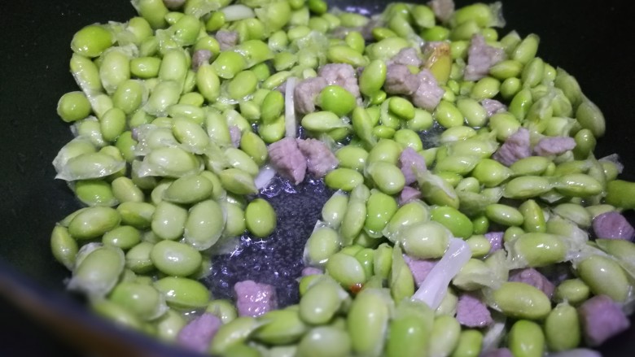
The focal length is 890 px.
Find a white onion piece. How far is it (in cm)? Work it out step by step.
Pixel: (443, 273)
Edge pixels: (423, 302), (465, 242)
Apparent span = sqrt((465 - 423)^2 + (302 - 242)^2) = 73 px
Physical span ≈ 2.0 cm
Depth = focal length * physical span / apparent span = 890 * 2.0 / 73 = 24.4 cm
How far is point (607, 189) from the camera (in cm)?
27.0
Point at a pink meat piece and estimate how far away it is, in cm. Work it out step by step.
Pixel: (602, 319)
Edge pixels: (578, 312), (628, 328)
Apparent span = sqrt((628 - 578)^2 + (328 - 312)^2) = 52 px
Physical span ≈ 1.3 cm
Depth = focal length * physical span / apparent span = 890 * 1.3 / 52 = 22.2 cm
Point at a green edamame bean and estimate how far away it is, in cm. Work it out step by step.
Pixel: (522, 301)
Edge pixels: (492, 293), (550, 309)
Apparent span = sqrt((550 - 492)^2 + (309 - 293)^2) = 60 px
Physical span ≈ 1.6 cm
Depth = focal length * physical span / apparent span = 890 * 1.6 / 60 = 23.7 cm
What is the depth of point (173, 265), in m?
0.24
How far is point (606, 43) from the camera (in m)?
0.29
